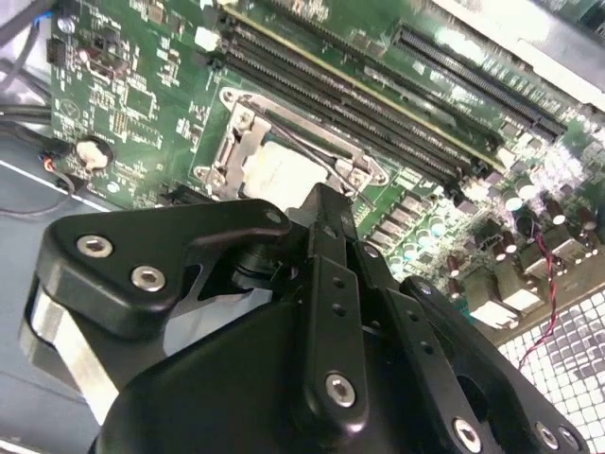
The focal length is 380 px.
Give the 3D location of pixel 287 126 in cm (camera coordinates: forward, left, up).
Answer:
(20.3, 0.7, 5.3)

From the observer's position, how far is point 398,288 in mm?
115

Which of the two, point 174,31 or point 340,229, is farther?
point 174,31

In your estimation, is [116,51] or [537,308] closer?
[116,51]

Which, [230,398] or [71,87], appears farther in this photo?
[71,87]

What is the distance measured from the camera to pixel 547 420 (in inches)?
3.27

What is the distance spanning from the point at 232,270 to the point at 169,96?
0.139m

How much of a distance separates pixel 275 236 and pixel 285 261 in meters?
0.010

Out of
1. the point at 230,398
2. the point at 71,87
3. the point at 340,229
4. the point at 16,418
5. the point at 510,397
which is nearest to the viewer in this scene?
the point at 230,398

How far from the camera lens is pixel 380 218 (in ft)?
0.760

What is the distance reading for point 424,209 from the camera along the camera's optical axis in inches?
8.76

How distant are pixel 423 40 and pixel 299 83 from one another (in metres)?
0.061

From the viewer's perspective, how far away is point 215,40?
16.5 centimetres

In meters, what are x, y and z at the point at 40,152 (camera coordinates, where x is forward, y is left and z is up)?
(0.229, 0.161, 0.044)

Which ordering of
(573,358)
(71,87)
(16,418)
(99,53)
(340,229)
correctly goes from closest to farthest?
(340,229)
(16,418)
(99,53)
(71,87)
(573,358)

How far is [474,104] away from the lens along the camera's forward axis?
0.588 feet

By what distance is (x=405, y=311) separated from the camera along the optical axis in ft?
0.311

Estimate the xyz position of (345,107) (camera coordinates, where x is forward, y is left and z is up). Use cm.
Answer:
(18.7, -2.2, 5.8)

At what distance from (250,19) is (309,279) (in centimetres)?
13.1

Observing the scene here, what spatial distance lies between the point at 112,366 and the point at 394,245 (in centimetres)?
20.3

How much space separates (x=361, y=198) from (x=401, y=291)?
110 mm

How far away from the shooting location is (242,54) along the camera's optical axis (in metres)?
0.181

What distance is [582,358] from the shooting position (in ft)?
0.853
